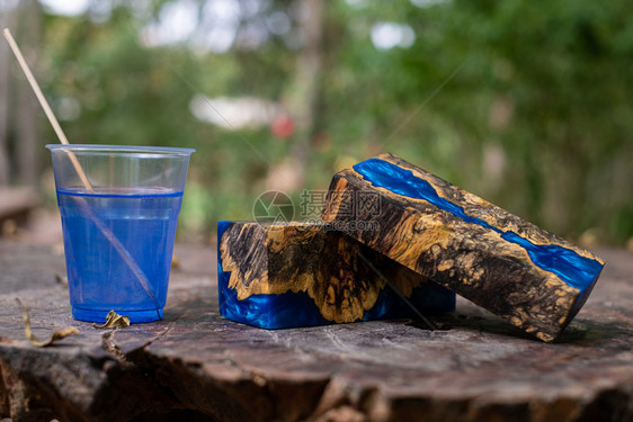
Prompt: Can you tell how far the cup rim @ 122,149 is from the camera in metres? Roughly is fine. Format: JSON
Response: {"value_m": 0.48}

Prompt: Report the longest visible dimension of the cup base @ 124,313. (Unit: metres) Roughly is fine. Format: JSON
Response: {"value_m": 0.05}

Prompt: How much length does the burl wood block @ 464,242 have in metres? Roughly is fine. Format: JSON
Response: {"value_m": 0.14}

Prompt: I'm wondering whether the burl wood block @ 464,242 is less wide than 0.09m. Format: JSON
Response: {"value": true}

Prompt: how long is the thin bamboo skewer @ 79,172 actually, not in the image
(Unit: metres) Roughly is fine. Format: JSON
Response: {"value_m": 0.18}

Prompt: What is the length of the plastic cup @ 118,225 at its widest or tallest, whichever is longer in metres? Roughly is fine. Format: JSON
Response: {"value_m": 0.09}

